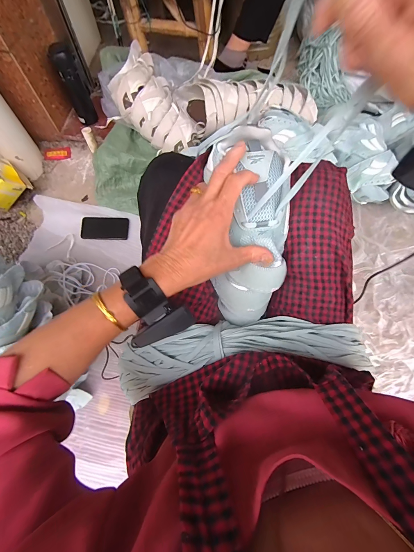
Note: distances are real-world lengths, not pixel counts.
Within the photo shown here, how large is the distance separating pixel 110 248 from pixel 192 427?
701 mm

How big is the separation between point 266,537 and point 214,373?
0.444ft

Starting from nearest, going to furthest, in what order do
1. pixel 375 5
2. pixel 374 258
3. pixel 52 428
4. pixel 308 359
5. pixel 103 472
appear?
pixel 375 5 → pixel 52 428 → pixel 308 359 → pixel 103 472 → pixel 374 258

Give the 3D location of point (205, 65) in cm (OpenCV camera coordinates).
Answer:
(-0.5, -73.7, 87.2)

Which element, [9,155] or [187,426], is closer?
[187,426]

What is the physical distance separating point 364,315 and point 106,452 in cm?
81.6

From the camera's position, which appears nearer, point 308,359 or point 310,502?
point 310,502

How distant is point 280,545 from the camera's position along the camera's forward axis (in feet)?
0.485

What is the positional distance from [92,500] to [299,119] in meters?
0.862

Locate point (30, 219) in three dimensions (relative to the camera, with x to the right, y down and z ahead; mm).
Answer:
(-626, -200, 884)

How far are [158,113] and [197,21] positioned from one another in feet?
1.211

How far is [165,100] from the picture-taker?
748mm

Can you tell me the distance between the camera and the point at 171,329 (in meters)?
0.296

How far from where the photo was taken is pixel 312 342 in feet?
1.087

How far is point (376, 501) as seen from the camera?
155 mm

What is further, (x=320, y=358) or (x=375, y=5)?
(x=320, y=358)

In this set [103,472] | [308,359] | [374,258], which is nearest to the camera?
[308,359]

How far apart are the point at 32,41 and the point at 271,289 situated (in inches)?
38.20

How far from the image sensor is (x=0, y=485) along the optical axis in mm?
155

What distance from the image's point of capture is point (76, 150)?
87.6 centimetres

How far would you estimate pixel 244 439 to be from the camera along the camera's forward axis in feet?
0.694

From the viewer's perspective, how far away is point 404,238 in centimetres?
80.0

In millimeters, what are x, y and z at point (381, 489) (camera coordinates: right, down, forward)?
(115, 141, 164)
